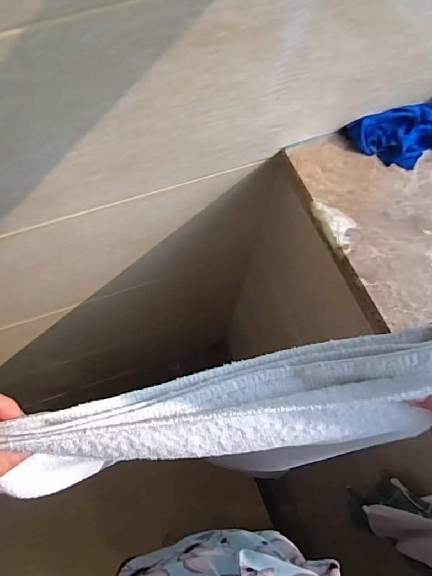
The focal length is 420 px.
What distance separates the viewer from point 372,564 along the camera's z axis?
40.23 inches

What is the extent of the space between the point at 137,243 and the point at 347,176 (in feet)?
1.448

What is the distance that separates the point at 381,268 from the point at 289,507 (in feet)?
3.452

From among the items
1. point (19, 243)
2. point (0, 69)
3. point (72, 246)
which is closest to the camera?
point (0, 69)

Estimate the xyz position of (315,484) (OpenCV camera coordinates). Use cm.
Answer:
(28.7, 58.8, 121.3)

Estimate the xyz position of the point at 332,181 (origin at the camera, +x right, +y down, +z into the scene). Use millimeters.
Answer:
(201, -182, 845)

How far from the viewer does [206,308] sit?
156.3 centimetres

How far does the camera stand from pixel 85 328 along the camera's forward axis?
1.464 m

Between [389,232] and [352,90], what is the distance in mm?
263

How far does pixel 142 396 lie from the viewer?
27.5cm

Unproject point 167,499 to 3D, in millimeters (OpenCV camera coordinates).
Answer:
(-184, 797, 1445)

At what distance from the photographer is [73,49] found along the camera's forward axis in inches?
21.98

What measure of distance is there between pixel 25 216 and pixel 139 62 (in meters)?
0.344

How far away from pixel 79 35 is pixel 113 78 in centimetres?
7.2

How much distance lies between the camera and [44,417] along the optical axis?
10.19 inches

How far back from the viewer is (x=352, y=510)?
0.744 m

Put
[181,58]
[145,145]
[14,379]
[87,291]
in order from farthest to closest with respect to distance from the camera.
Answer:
1. [14,379]
2. [87,291]
3. [145,145]
4. [181,58]

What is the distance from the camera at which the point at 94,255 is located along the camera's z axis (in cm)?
96.0

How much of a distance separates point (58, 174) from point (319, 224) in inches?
18.24

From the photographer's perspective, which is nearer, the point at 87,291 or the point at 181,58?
the point at 181,58

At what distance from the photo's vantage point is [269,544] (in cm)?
47.7

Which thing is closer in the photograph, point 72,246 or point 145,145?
point 145,145

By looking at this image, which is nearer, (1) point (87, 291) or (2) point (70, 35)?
(2) point (70, 35)
